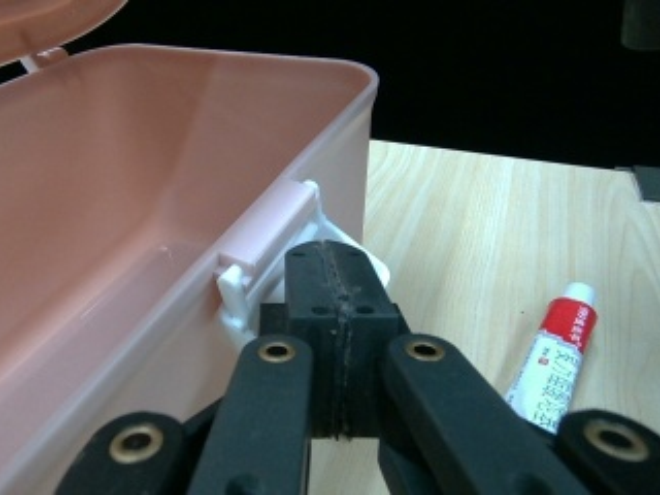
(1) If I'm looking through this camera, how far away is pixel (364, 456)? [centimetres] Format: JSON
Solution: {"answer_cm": 19.1}
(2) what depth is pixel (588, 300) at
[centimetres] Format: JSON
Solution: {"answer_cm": 24.6}
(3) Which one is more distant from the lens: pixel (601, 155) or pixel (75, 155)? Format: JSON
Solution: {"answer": "pixel (601, 155)"}
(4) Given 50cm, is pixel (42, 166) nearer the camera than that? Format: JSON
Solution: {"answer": true}
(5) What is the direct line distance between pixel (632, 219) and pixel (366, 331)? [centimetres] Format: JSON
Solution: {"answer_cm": 31.1}
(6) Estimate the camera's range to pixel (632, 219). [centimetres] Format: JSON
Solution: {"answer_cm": 31.6}
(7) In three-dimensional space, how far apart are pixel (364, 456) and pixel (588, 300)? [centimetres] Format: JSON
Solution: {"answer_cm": 14.5}
